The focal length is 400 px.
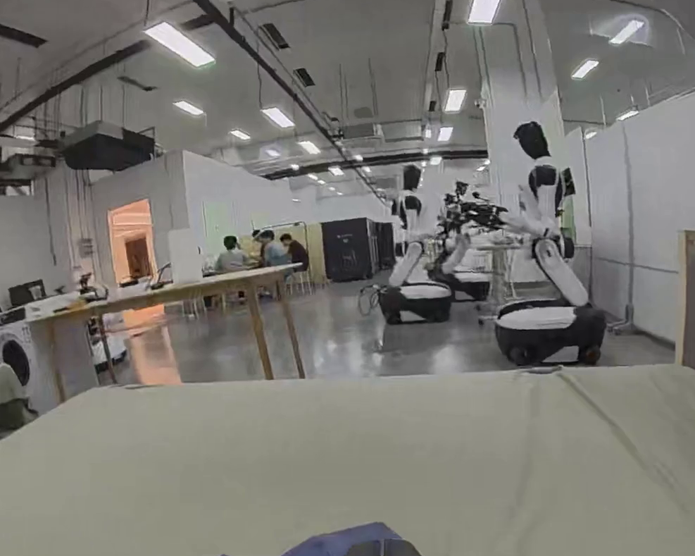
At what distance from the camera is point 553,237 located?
7.567 ft

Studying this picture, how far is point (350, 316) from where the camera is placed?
4760 mm

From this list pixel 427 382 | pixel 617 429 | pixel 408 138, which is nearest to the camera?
pixel 617 429

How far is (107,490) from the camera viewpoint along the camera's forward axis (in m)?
0.577

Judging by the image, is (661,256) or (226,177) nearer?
(661,256)

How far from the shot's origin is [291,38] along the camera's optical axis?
277.52 inches

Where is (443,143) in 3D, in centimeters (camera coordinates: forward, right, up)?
(820.5, 195.5, 294.1)

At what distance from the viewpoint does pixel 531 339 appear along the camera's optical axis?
7.366ft

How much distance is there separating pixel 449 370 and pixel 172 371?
2517mm

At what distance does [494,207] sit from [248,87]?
23.256 ft

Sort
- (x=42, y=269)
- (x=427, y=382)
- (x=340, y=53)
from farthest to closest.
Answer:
(x=340, y=53) → (x=42, y=269) → (x=427, y=382)

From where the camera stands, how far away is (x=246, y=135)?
8.592 meters

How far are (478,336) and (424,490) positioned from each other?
288.3cm

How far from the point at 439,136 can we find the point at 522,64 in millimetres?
2952

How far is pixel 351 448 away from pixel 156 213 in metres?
7.567

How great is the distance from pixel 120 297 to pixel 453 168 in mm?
7224

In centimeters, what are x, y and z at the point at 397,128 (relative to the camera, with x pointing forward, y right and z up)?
(857.6, 103.2, 335.2)

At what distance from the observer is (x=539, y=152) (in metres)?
2.334

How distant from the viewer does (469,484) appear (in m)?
0.503

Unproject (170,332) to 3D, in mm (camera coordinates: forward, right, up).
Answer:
(5660, -2676, -709)

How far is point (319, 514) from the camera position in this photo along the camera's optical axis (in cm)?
48.2

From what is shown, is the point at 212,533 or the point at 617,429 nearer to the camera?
the point at 212,533

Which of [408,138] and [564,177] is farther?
[408,138]
